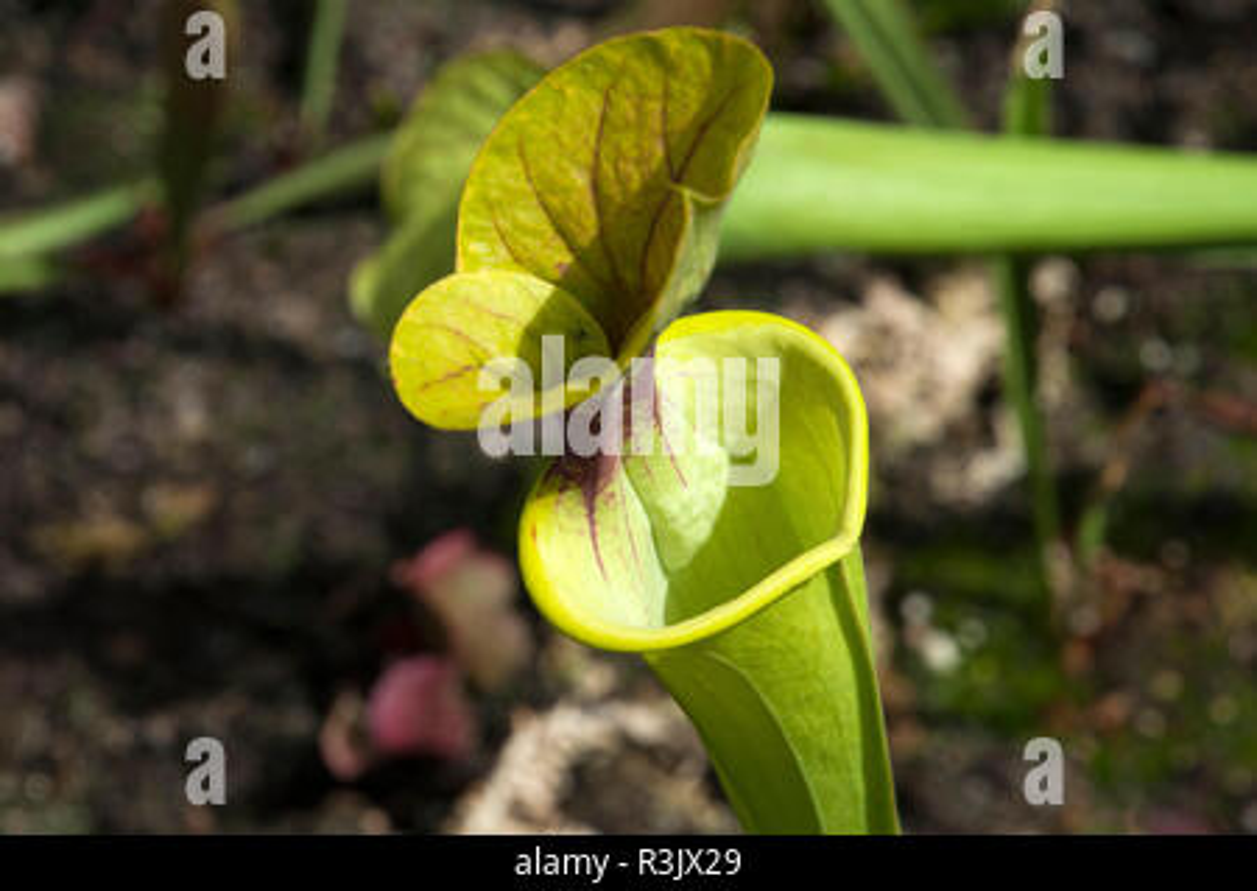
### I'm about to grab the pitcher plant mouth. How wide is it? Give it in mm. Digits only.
70

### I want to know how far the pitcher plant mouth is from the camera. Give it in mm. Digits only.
325

